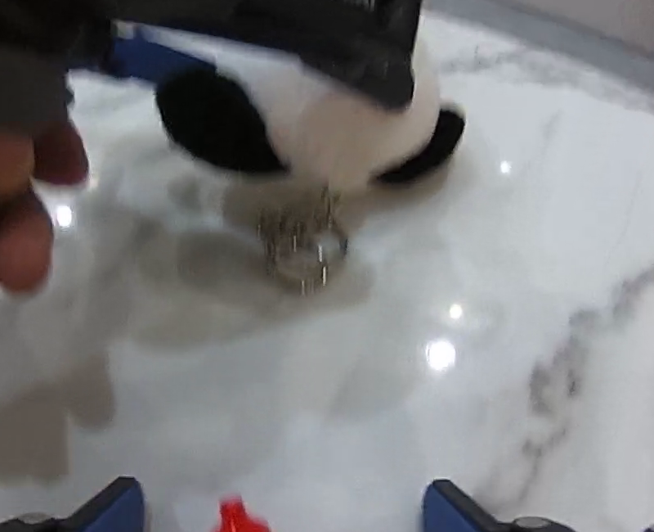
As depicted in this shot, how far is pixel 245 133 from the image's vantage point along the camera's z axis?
0.207 metres

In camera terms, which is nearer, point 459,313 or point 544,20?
point 459,313

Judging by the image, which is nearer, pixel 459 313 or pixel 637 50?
pixel 459 313

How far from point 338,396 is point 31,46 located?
0.130 meters

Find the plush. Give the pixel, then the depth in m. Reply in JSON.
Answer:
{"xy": [362, 138], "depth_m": 0.205}

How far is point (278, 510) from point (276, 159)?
0.117 m

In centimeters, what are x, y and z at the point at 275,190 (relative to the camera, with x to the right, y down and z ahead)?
(-1.9, -2.9, 23.6)

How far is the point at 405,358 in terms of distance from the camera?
7.60 inches

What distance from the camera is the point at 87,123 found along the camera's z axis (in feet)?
0.870

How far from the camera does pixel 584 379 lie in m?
0.191

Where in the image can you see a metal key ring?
(305, 253)

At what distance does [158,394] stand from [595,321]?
0.153 meters

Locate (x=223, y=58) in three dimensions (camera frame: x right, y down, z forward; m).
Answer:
(-0.035, -0.074, 0.207)

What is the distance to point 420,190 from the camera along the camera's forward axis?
24.2 cm

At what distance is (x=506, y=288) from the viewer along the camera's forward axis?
8.40 inches

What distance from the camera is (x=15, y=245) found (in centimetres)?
12.2

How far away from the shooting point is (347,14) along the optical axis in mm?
124

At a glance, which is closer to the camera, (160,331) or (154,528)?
(154,528)

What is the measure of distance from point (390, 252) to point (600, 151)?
0.129 metres
